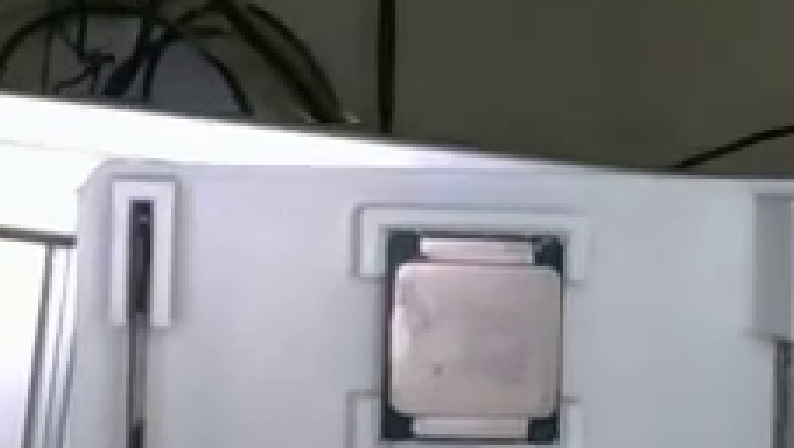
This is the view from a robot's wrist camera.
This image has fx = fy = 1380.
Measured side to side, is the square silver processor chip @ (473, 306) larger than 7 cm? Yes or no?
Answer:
No.
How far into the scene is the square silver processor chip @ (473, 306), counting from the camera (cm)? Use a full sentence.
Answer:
In this image, the depth of the square silver processor chip @ (473, 306) is roughly 33.9 cm.
